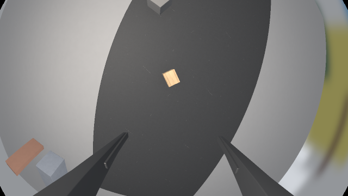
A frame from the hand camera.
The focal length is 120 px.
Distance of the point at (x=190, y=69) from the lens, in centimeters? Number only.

34.6

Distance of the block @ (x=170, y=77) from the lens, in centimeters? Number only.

30.1

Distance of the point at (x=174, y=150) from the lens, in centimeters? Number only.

40.4

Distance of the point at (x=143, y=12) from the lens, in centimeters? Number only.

28.6

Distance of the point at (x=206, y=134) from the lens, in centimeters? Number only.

40.8

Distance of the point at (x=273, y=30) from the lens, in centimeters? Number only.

102.3

